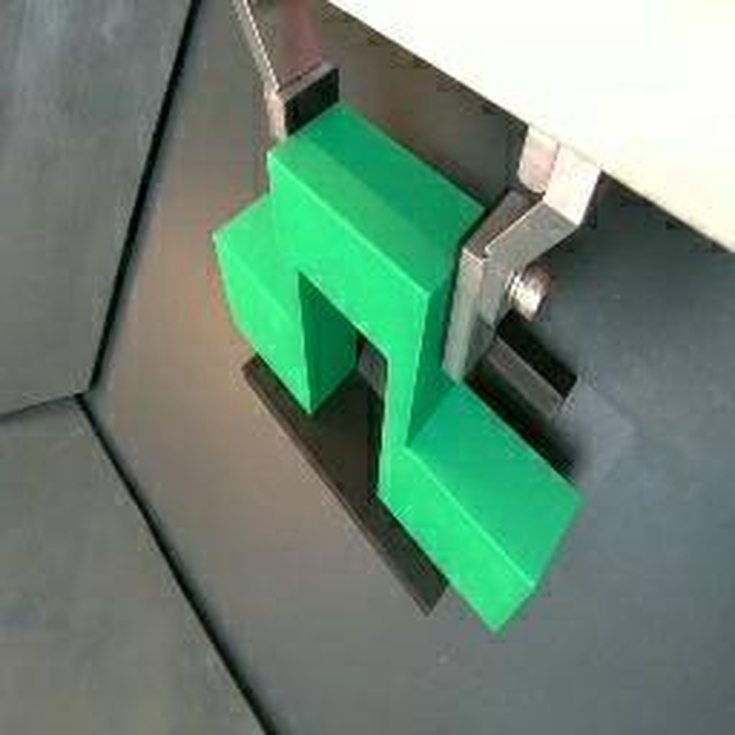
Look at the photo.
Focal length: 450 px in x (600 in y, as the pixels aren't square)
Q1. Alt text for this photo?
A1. A green angular block with an arch-like notch sits between metal gripper fingers above a dark grey surface.

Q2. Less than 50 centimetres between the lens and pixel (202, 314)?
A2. yep

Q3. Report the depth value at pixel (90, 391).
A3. roughly 35.7 centimetres

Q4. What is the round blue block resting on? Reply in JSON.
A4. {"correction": "The block is green and angular, not round and blue.", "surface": "dark grey"}

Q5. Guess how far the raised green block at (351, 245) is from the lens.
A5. roughly 12.2 centimetres

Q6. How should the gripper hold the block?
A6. Close the fingers evenly on opposite sides of its raised middle section, then lift it straight up.

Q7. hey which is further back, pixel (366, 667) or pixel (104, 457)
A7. pixel (104, 457)

